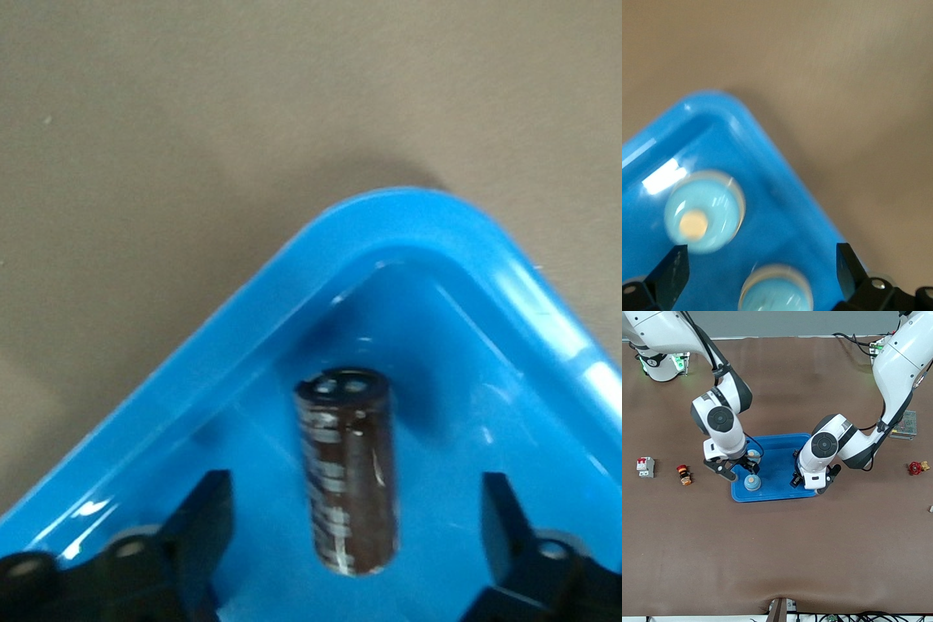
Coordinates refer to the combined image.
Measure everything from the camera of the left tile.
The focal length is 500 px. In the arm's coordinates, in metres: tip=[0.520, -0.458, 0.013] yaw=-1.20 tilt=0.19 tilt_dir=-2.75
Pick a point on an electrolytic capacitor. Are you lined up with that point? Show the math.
Electrolytic capacitor: at (346, 469)
Going straight down, the gripper lands at: (356, 506)
Gap right in the picture ≈ -0.003 m
Gap up in the picture ≈ 0.018 m
Picture right, in the arm's axes = (cos(yaw), sin(yaw)) = (cos(-1.20), sin(-1.20)) = (0.362, -0.932)
Picture up, in the arm's axes = (-sin(yaw), cos(yaw)) = (0.932, 0.362)
Move = gap right × picture right + gap up × picture up = -0.003 × (0.362, -0.932) + 0.018 × (0.932, 0.362) = (0.016, 0.009) m
New position = tip + move = (0.520, -0.458) + (0.016, 0.009) = (0.536, -0.449) m
Distance to move = √(0.016² + 0.009²) = 0.018 m
Lined up (within 0.02 m)? 0.018 < 0.02, so yes
